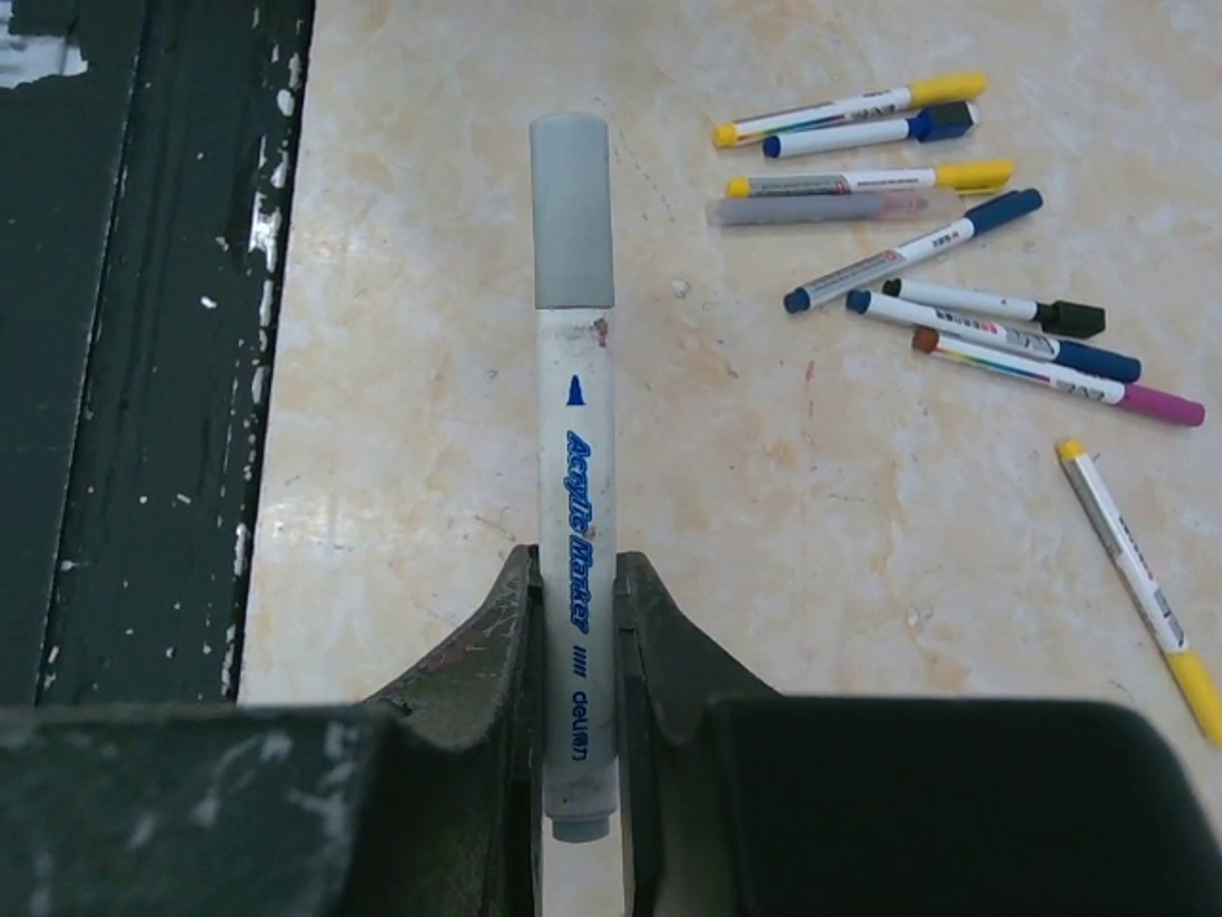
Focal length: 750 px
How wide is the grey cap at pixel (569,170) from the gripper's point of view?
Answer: It measures about 0.012 metres.
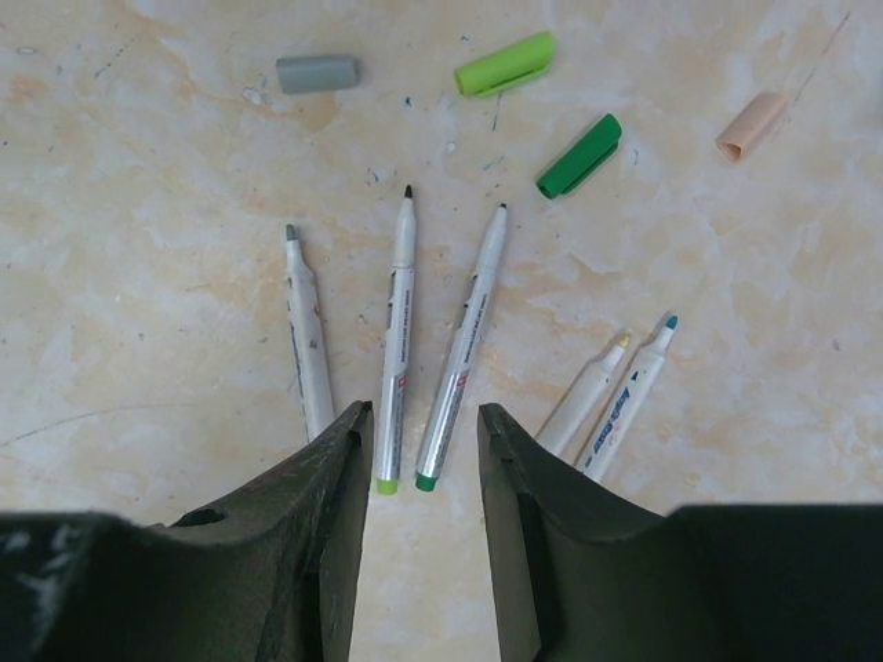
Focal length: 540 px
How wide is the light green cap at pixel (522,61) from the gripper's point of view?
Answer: It measures about 0.015 metres.
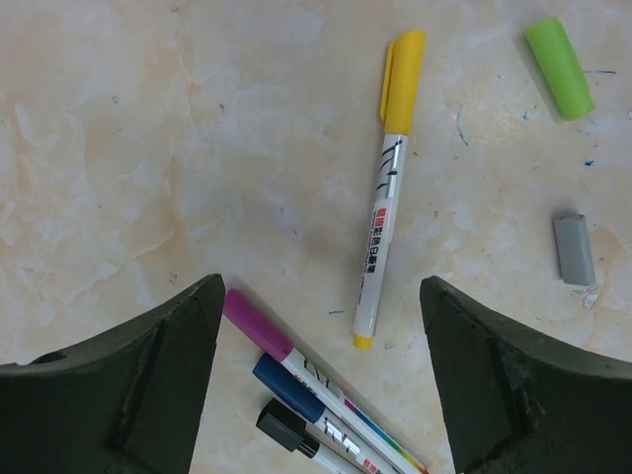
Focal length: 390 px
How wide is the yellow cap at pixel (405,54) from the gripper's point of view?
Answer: It measures about 0.014 metres.
